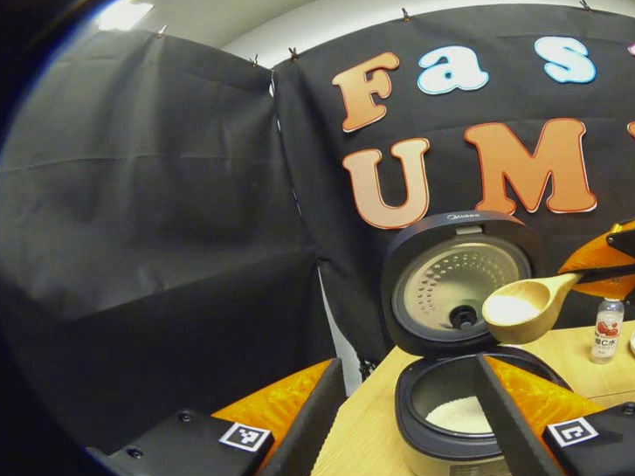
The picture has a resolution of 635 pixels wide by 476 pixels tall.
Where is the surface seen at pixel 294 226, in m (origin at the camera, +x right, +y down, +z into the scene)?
(-0.094, -0.052, 1.137)

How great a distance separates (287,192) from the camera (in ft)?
3.797

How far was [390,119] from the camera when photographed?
0.862 m

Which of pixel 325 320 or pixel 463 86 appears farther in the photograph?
pixel 325 320

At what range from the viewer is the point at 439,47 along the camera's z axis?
0.690 m

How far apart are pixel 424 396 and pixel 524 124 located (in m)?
0.792

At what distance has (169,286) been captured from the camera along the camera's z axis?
0.677 meters

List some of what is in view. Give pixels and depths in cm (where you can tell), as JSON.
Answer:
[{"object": "spoon", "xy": [527, 308]}, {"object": "small bottle", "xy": [606, 332], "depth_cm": 29.9}, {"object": "rice cooker", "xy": [452, 451], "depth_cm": 17.7}]

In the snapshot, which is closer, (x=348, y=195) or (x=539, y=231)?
(x=539, y=231)

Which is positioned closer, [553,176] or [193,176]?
[553,176]

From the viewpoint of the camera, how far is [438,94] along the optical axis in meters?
0.729

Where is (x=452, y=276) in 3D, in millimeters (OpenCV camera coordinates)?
(174, 58, 330)

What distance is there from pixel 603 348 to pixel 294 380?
641mm

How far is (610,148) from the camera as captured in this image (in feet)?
1.250

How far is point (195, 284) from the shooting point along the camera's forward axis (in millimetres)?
744

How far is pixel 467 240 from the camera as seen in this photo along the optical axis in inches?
11.24

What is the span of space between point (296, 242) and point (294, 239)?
14 mm

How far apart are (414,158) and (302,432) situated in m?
0.879
